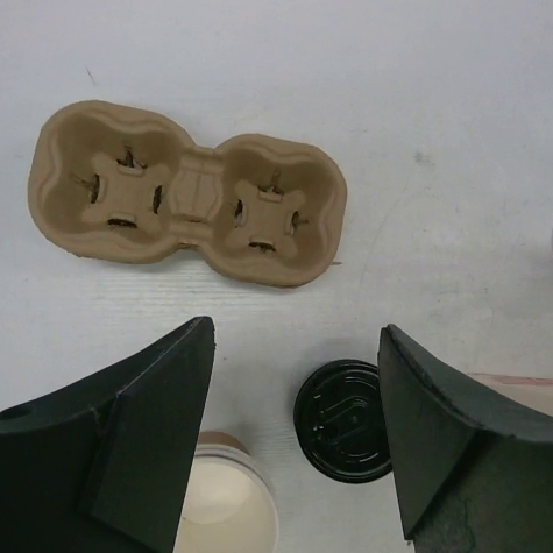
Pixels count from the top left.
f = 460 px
Operator: For a robot that picked up the brown cup carrier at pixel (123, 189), which way would it carry it to reach the black lid, left or right in the frame?
Robot: right
Operator: To reach the black lid, which vertical direction in the picture must the brown cup carrier travel?
Robot: down
Operator: Is the gripper's fingertip position short of the black lid after moving 10 cm forward? True or false?
Robot: false
